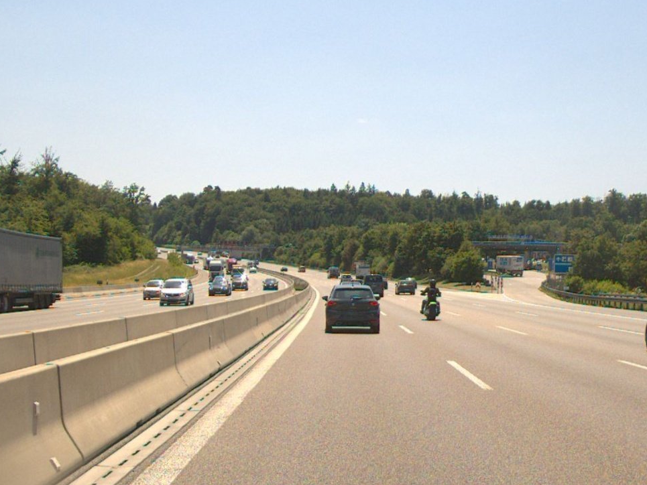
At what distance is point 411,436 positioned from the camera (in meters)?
11.3

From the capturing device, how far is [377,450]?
10.3m

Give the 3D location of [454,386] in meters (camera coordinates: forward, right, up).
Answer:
(16.94, 2.06, -2.18)

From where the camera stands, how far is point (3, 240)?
175ft

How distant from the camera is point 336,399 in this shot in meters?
15.0

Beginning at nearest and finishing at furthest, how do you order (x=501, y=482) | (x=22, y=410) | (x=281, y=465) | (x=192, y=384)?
1. (x=22, y=410)
2. (x=501, y=482)
3. (x=281, y=465)
4. (x=192, y=384)

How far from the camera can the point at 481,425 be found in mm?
12308

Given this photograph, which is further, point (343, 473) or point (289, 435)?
point (289, 435)

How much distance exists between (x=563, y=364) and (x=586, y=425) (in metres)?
9.82

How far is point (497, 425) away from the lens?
12.3m

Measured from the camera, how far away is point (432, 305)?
4397cm

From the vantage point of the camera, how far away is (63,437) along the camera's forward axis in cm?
883

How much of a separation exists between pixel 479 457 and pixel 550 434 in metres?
1.84

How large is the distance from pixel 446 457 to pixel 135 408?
354 centimetres

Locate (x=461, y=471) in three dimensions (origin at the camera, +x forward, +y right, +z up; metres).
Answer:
(9.08, 1.17, -1.85)

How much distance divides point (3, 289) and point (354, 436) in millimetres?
44916

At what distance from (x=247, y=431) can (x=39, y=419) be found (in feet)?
12.5

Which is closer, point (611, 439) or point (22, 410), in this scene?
point (22, 410)

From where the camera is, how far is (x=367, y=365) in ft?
70.6

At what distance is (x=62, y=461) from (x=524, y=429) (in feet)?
17.8

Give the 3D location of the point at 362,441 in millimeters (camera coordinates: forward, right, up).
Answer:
(10975, 399, -1934)

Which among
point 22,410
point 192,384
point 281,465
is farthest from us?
point 192,384

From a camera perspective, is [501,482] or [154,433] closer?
[501,482]
